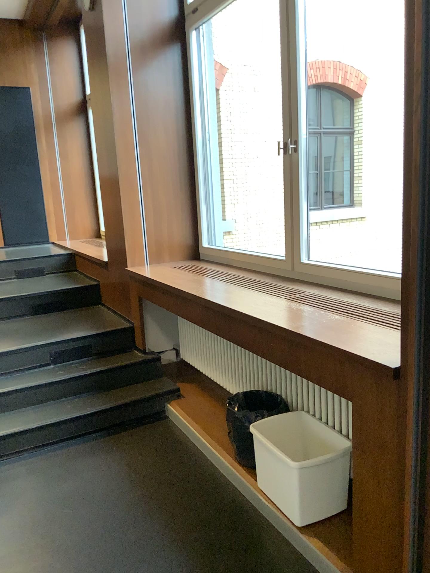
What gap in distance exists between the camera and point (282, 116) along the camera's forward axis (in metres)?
2.67

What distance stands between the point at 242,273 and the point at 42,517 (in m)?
1.79

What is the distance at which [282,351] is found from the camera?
1938 millimetres

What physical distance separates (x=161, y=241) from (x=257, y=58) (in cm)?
165

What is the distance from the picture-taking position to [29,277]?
479cm

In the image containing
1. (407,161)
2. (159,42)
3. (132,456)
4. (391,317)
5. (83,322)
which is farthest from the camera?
(83,322)

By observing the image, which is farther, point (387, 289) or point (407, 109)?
point (387, 289)

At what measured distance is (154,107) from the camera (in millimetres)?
3688

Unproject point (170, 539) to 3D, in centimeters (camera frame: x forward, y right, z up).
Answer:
(211, -19, -115)

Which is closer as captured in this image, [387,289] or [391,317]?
[391,317]

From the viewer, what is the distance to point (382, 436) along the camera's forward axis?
1493 mm

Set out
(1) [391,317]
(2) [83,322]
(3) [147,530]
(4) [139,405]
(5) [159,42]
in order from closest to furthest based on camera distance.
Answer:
1. (1) [391,317]
2. (3) [147,530]
3. (4) [139,405]
4. (5) [159,42]
5. (2) [83,322]

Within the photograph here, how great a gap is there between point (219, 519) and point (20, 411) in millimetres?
1595

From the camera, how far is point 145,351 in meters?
3.92

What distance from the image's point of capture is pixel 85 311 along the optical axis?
443cm

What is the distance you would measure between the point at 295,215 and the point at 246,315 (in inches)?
37.0

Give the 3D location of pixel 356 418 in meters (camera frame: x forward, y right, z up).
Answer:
(1.60, 0.48, -0.46)

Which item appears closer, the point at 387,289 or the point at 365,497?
the point at 365,497

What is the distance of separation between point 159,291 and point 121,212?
100 centimetres

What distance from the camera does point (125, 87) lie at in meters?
3.54

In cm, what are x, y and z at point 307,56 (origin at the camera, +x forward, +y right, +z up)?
(318, 62, 150)

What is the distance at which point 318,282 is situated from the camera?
8.63 ft

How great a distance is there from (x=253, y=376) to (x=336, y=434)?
0.72 m
